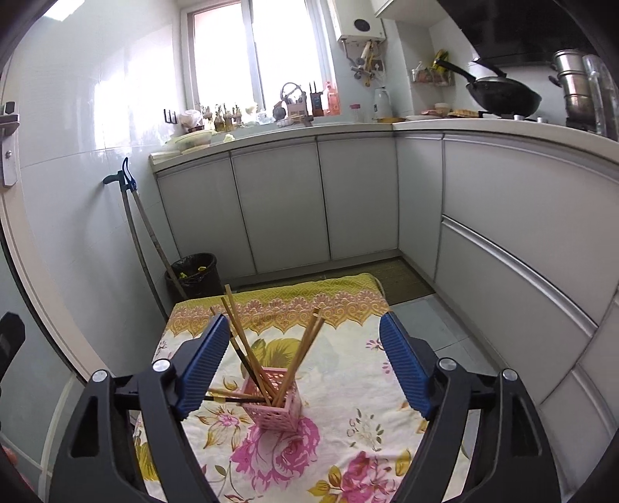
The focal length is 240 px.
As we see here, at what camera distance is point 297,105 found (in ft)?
4.487

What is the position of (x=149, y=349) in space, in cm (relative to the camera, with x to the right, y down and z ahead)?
(-59.3, 35.5, 71.6)

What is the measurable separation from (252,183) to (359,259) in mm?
708

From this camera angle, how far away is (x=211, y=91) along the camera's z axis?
4.481 ft

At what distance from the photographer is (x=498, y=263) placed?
55.0 centimetres

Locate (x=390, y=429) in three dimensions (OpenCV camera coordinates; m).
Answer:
(0.138, 0.280, 0.291)

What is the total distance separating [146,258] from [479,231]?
1.247 meters

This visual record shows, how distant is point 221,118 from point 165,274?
1.119 metres

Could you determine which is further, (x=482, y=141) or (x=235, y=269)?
(x=235, y=269)

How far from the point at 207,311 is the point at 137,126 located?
91.9 cm

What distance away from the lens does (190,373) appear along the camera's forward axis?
0.235 ft

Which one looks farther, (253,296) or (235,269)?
(235,269)

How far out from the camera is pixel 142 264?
701 millimetres

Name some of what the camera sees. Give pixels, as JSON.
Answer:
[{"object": "holder", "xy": [277, 406]}, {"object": "wok", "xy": [503, 97]}]

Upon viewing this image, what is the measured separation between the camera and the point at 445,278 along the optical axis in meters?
0.876

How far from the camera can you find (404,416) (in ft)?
1.006

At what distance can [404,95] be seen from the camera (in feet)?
3.862

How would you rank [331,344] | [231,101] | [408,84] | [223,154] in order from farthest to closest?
[231,101], [408,84], [223,154], [331,344]
